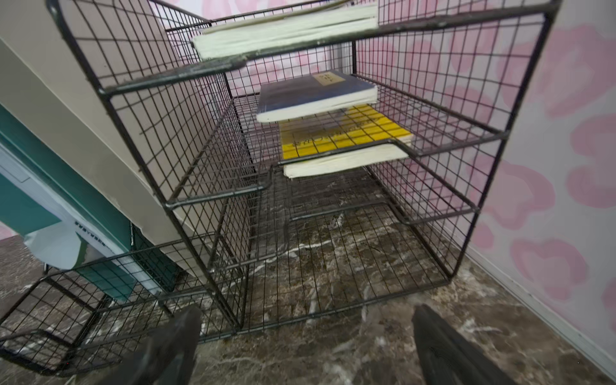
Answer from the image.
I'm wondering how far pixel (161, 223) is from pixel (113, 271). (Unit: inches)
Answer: 2.8
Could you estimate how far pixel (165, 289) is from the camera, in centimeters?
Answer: 25.5
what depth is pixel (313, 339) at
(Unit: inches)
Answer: 7.9
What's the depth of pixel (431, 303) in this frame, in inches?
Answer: 8.2
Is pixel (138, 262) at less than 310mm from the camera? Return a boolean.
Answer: true
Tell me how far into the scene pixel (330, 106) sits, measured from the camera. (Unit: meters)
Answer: 0.225
